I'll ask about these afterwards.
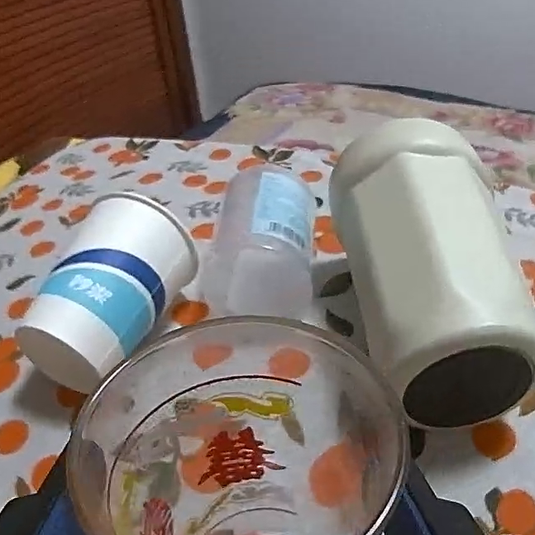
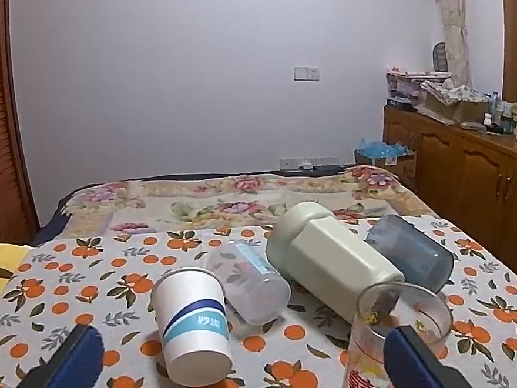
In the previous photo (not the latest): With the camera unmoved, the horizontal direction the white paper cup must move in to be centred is right.
